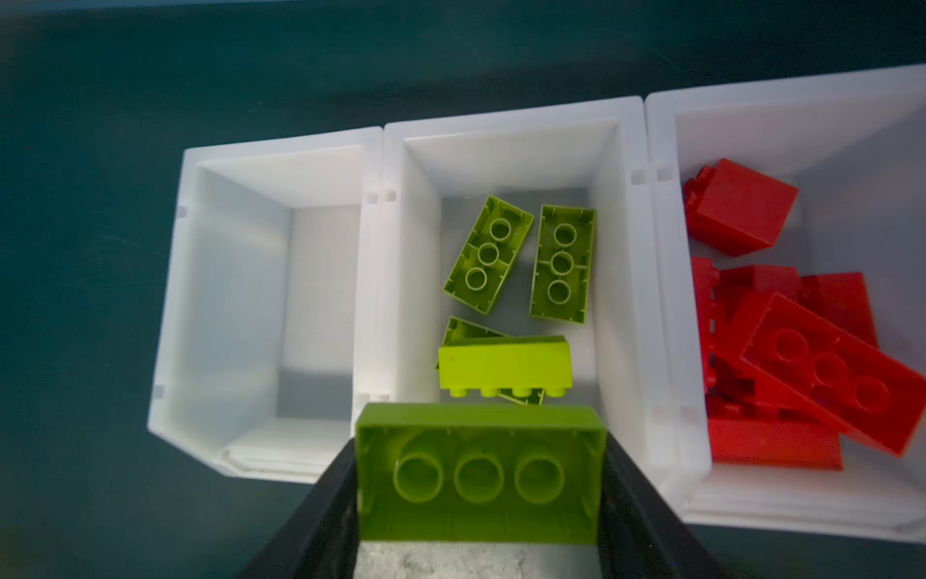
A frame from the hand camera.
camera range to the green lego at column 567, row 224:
0.188 metres
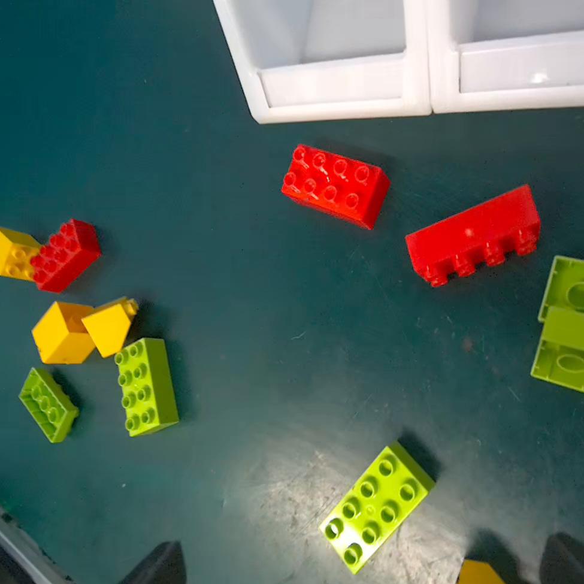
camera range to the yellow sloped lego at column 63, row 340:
0.326 metres
